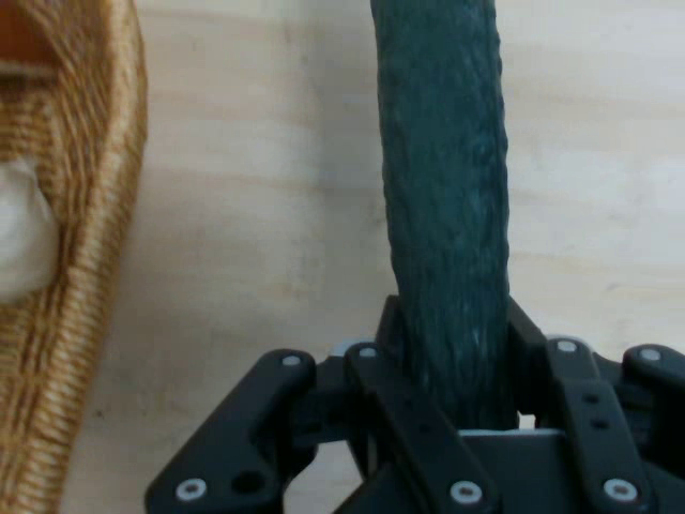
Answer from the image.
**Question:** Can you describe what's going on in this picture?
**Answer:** A black robotic gripper is holding a long, dark green object that looks like a cucumber over a pale wooden surface. On the left is part of a woven basket with a rounded whitish item inside, and something orange-brown shows near its top corner.

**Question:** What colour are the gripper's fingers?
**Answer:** Black

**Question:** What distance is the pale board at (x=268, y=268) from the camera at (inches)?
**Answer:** 10.3 inches

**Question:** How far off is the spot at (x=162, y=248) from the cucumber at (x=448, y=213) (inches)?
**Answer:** 5.5 inches

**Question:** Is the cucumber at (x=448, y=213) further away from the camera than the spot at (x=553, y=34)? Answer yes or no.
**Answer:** No

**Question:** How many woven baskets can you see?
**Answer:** Just one

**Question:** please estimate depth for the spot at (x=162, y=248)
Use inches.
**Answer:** 10.3 inches

